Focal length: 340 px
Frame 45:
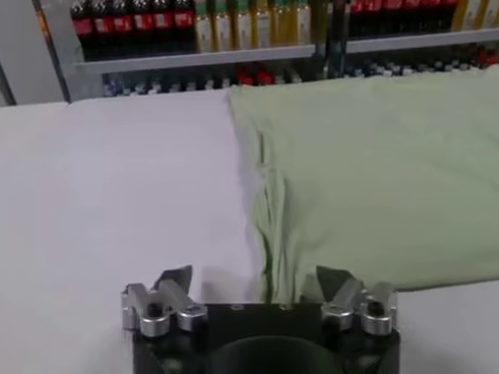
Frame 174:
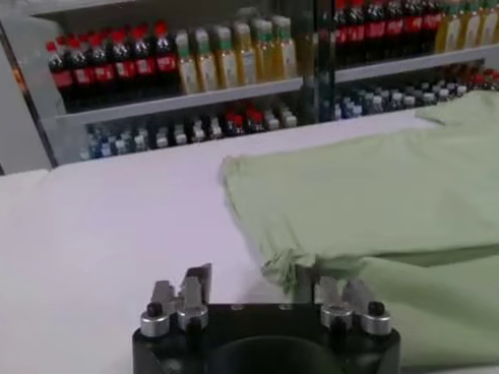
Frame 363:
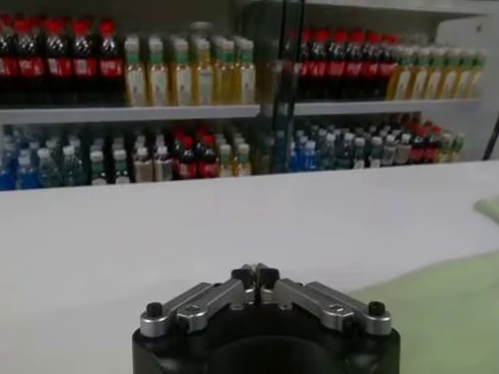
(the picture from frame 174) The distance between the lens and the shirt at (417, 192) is 37.0 cm.
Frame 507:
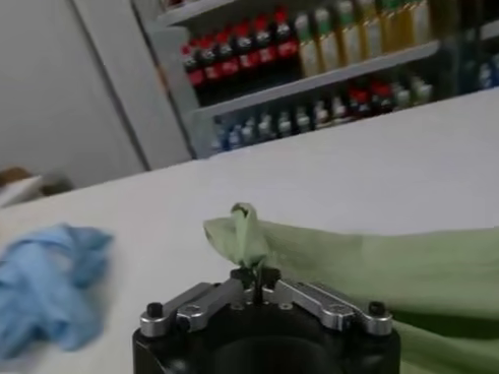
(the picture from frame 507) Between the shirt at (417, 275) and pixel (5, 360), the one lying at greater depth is pixel (5, 360).
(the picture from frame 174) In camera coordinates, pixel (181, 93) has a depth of 119.2 cm.
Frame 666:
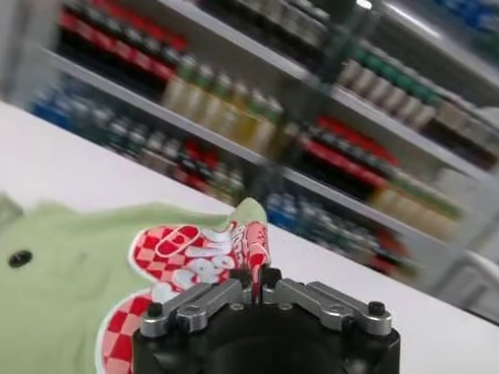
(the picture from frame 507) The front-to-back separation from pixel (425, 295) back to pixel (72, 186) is 204.1 cm.
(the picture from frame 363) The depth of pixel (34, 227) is 32.3 cm.
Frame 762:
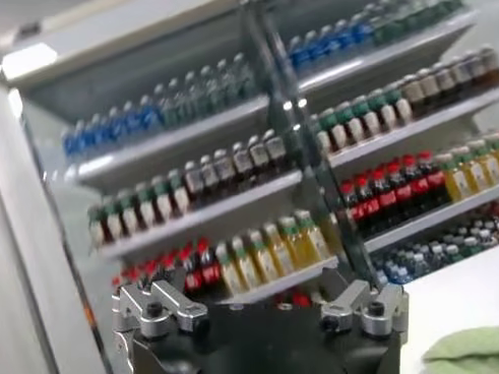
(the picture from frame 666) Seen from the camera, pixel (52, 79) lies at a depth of 130.4 cm.
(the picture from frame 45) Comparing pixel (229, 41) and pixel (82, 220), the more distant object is pixel (229, 41).
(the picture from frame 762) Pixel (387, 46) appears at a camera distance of 145.7 cm.
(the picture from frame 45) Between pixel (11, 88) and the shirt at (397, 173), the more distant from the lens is pixel (11, 88).
